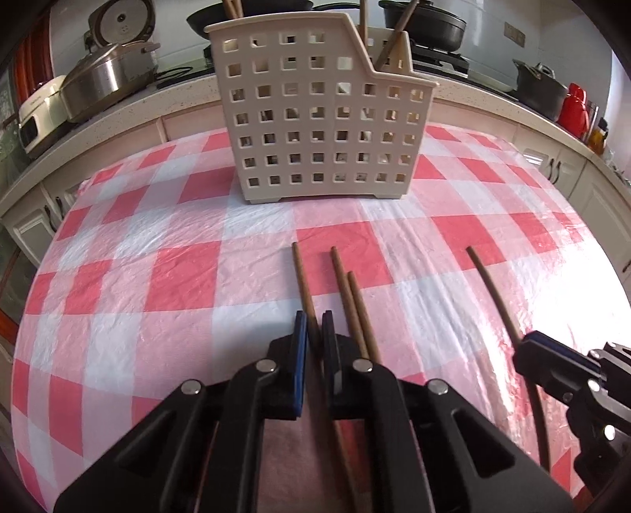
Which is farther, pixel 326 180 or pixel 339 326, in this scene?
pixel 326 180

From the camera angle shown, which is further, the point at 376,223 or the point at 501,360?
the point at 376,223

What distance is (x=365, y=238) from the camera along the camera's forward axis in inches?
6.83

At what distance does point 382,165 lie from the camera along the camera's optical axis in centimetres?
17.5

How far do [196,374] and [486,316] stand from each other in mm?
183

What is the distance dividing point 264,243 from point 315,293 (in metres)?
0.055

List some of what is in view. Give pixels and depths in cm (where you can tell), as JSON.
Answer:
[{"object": "red-checked tablecloth", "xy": [157, 276], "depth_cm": 15.4}, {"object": "white perforated basket", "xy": [323, 126], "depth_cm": 14.8}, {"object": "rice cooker", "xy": [42, 117]}, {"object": "red kettle", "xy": [574, 103]}]

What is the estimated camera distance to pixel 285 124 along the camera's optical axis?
145 mm

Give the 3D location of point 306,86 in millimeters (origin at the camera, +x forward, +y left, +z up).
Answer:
(124, 5, 108)

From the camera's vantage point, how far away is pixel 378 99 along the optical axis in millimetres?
131

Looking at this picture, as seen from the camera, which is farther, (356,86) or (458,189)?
(458,189)

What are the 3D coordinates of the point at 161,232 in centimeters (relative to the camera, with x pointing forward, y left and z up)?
(18.2, 13.4, 2.4)

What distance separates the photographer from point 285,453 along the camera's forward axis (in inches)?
3.49

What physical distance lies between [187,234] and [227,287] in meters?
0.070

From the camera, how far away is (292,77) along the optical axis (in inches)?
4.67

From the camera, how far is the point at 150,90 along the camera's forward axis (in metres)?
0.312

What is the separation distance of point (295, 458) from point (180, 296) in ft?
0.393

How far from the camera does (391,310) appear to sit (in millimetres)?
137
